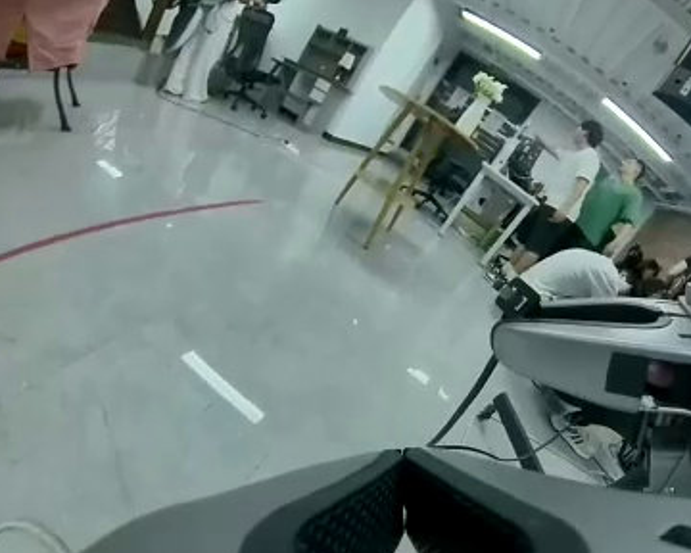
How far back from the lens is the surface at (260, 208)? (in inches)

50.5in

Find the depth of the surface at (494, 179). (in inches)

85.0in

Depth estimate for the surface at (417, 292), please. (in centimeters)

134.4cm

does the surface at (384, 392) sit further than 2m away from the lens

No

